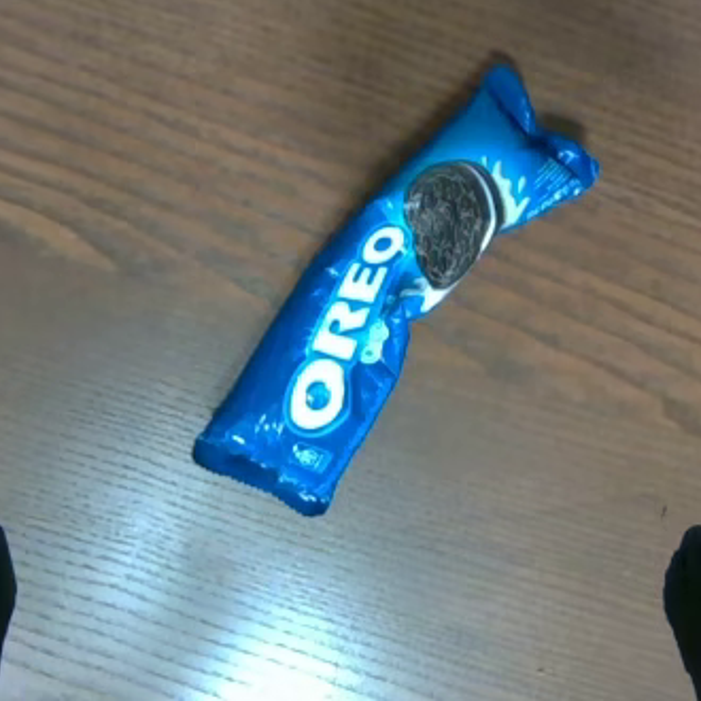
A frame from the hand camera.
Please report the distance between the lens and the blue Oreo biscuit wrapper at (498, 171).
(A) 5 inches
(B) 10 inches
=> B
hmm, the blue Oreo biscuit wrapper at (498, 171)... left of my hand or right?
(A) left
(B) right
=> B
